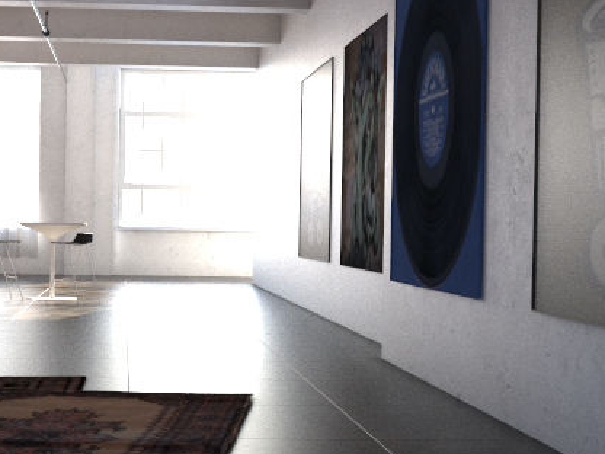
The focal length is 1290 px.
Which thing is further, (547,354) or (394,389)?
(394,389)

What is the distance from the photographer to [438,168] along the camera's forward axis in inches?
309

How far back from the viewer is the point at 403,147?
8825mm

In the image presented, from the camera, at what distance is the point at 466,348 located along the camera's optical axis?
23.6 feet

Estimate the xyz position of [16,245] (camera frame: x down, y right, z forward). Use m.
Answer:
(0.32, -5.10, 22.68)

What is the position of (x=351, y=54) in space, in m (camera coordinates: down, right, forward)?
(-1.62, 0.45, 12.23)

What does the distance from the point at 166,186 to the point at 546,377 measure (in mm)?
18030

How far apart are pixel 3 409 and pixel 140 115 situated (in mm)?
17527

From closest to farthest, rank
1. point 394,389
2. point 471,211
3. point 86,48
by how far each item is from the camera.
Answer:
point 471,211 < point 394,389 < point 86,48

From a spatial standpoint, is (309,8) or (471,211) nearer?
(471,211)

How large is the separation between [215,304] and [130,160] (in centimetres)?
868

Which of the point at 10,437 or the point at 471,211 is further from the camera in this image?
the point at 471,211

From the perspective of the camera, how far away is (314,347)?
10214mm

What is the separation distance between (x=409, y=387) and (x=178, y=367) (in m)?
1.65

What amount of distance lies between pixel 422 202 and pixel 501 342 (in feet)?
6.09

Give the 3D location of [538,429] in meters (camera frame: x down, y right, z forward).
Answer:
(0.92, 1.07, 5.95)

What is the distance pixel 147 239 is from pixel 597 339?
1850 centimetres

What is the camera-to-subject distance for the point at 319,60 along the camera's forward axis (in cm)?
1425

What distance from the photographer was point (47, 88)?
22894 mm

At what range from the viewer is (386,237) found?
9.39 meters

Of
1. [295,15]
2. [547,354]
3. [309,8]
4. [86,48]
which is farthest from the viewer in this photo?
[86,48]

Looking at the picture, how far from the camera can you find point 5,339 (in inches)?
402

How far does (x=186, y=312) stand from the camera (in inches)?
547
